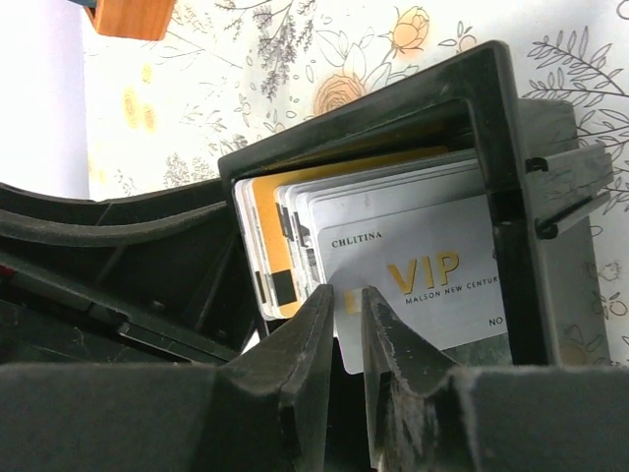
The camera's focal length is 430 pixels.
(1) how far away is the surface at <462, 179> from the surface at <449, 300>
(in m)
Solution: The distance is about 0.042 meters.
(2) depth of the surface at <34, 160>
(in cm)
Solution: It's roughly 55.5 centimeters from the lens.
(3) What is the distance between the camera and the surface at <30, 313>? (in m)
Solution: Around 0.147 meters.
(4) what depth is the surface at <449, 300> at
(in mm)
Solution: 144 millimeters or so.
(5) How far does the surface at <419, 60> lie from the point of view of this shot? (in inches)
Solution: That's 7.2 inches.
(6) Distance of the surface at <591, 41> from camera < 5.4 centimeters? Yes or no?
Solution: no
